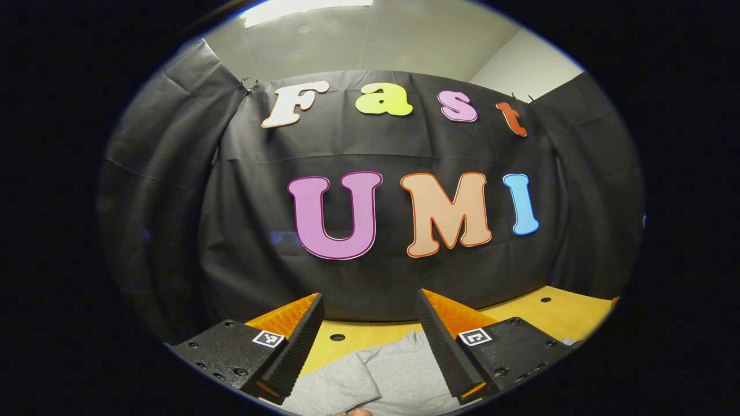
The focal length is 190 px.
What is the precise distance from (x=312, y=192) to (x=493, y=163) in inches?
28.09

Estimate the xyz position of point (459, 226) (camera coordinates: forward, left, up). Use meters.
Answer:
(0.580, -0.306, -0.059)

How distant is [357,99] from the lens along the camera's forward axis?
66.7 cm

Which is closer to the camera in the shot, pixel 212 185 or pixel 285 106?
pixel 212 185

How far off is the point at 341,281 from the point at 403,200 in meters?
0.365

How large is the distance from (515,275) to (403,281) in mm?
461

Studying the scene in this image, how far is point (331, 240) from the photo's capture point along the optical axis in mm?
571

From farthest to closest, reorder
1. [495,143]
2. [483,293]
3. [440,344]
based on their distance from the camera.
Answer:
[495,143], [483,293], [440,344]

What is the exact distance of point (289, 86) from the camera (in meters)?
0.693

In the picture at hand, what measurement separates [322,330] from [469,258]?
0.600 meters

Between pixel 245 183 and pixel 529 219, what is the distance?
3.717ft

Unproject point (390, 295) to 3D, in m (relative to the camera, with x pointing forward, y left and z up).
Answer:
(0.580, -0.072, -0.334)

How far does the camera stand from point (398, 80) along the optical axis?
27.82 inches

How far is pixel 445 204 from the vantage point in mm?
582

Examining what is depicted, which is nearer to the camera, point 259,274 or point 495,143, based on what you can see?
point 259,274

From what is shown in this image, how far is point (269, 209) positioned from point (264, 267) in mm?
240

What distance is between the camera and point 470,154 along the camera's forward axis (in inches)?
24.47

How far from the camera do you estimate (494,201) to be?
1.939 feet

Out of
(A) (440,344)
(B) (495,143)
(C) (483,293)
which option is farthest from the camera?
(B) (495,143)

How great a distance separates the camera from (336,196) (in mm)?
586

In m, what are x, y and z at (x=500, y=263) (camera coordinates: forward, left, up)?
(0.539, -0.486, -0.221)

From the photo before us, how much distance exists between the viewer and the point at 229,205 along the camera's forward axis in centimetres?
55.1

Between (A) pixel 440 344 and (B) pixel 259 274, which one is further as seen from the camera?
(B) pixel 259 274
